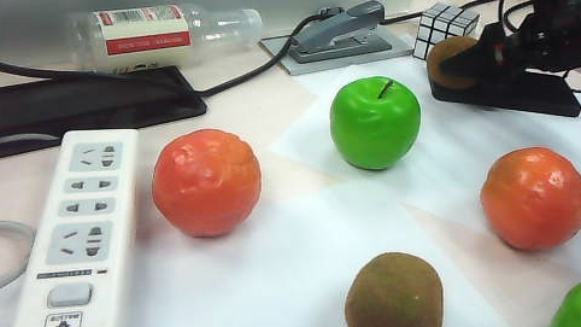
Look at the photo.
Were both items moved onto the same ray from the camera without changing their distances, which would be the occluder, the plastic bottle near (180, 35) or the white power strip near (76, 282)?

the white power strip

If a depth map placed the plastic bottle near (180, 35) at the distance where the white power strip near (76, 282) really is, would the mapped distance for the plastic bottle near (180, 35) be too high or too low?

too low

